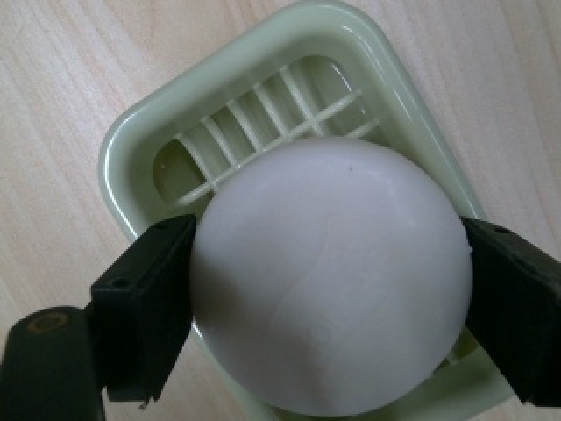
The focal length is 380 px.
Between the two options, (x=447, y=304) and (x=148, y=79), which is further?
(x=148, y=79)

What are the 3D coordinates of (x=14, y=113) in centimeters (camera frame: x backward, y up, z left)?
(-13.0, 3.3, 9.0)

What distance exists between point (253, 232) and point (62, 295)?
10.4 centimetres

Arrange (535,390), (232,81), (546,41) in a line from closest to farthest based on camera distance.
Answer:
(535,390), (232,81), (546,41)

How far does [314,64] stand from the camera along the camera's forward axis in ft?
0.362

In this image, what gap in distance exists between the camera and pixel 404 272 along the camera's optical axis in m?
0.070

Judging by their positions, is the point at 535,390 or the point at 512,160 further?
the point at 512,160

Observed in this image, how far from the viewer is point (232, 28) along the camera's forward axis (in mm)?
122

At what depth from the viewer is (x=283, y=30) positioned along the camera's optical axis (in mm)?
89

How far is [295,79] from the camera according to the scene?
112mm

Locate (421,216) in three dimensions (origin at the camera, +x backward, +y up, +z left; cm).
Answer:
(-7.1, -0.1, -2.6)

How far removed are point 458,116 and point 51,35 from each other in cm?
13.6

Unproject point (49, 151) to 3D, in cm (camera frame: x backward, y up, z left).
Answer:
(-13.1, 2.0, 7.9)

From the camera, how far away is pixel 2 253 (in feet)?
0.452

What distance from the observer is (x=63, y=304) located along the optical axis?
0.140m

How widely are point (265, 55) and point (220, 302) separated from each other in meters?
0.057

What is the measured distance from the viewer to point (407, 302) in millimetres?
71

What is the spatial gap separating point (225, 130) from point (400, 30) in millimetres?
64

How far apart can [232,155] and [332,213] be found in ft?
0.180

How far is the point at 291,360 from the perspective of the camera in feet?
0.240

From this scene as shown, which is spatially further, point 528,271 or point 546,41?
point 546,41

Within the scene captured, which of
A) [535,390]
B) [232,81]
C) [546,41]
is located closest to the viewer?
[535,390]

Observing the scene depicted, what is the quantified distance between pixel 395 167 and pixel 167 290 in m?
0.050
